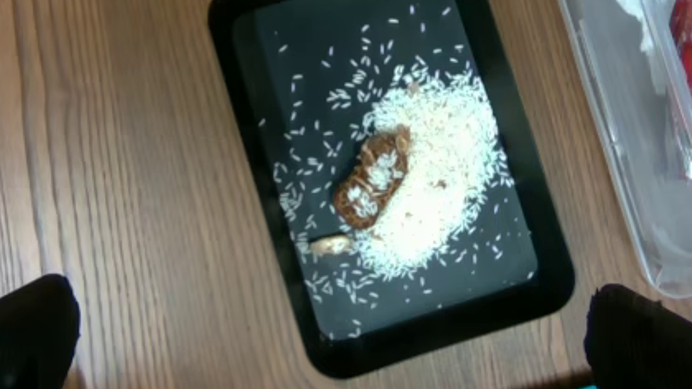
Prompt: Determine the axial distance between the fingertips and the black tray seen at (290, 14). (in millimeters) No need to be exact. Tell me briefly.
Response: Approximately 319 millimeters.

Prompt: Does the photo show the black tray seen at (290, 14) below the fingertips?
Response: No.

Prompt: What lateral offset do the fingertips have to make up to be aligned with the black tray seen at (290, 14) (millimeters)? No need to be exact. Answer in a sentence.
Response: That's 33 millimeters to the left.

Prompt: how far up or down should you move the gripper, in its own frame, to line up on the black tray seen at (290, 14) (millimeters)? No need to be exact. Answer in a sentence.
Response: Move the gripper 34 millimeters down.

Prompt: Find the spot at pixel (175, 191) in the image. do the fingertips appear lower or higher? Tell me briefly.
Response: The fingertips are lower in the image.

